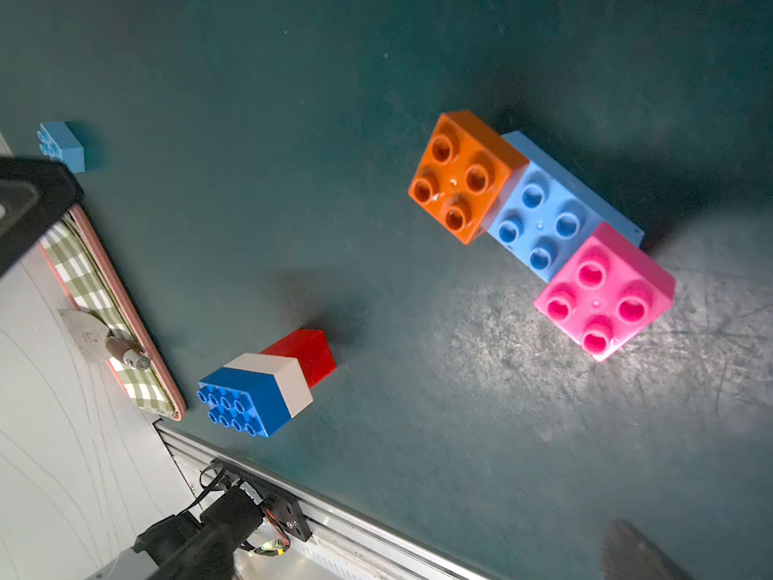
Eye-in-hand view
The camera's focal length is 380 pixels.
Prompt: For my lab report, what is the width of the orange brick @ (x=469, y=173)? Answer in a sentence.
Response: The physical width of the orange brick @ (x=469, y=173) comes out to 31 mm.

Prompt: I'm wondering how far the orange brick @ (x=469, y=173) is from the light blue brick @ (x=552, y=210). Answer in a sentence.
Response: The segment joining the light blue brick @ (x=552, y=210) and the orange brick @ (x=469, y=173) has a length of 37 mm.

